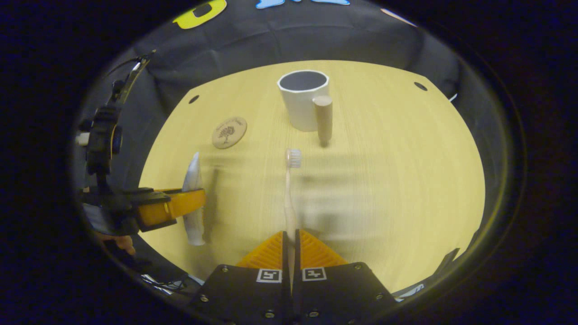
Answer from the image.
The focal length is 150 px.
From the camera, how far is the spot at pixel (354, 63)?
approx. 34.5 cm
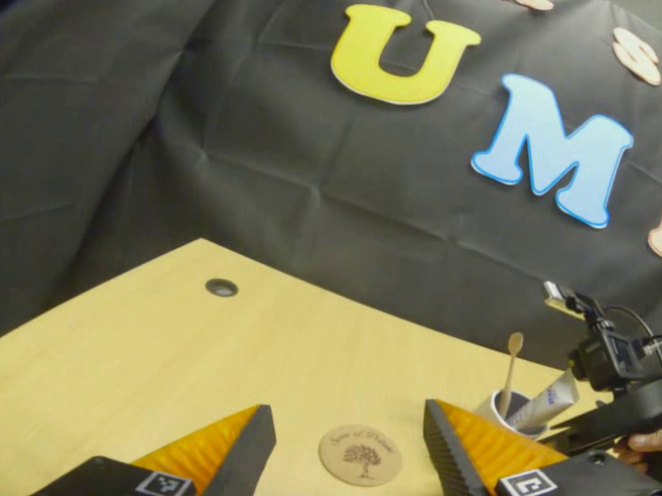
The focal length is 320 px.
From the camera, how far is the wooden desktop near (164, 366)?
approx. 32.9 cm
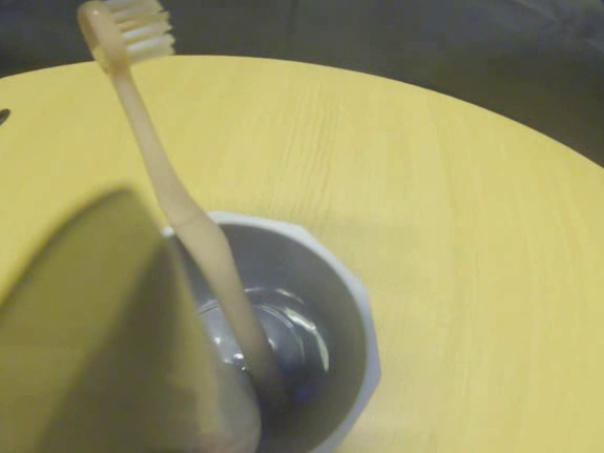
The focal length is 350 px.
From the camera, how far is the spot at pixel (198, 112)?
approx. 29.6 cm
